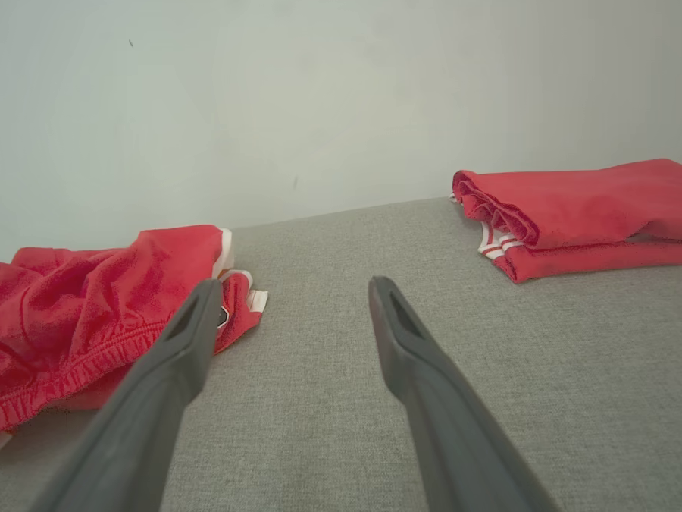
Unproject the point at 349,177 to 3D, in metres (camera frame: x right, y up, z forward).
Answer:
(0.013, 0.122, 0.587)

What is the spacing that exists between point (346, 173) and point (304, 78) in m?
0.145

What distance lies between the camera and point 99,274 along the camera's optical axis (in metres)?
0.204

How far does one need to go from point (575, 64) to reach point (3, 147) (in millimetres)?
879

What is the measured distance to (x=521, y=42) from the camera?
0.500 meters

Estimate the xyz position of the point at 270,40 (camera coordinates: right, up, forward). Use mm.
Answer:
(-96, 289, 504)

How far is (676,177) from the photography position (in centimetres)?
33.4

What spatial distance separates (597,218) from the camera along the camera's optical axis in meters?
0.266

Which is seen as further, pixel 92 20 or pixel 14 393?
pixel 92 20

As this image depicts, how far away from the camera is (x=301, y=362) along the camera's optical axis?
230mm

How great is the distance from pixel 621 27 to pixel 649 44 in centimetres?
4.3

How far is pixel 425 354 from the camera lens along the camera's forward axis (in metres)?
0.083

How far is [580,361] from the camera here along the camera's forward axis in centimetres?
20.6

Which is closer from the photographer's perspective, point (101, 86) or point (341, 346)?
point (341, 346)

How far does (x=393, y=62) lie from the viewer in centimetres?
51.4

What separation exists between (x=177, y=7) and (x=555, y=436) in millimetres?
610

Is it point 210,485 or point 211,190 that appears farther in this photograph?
point 211,190

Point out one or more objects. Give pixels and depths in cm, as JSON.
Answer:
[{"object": "garment", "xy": [79, 320], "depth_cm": 18.6}]
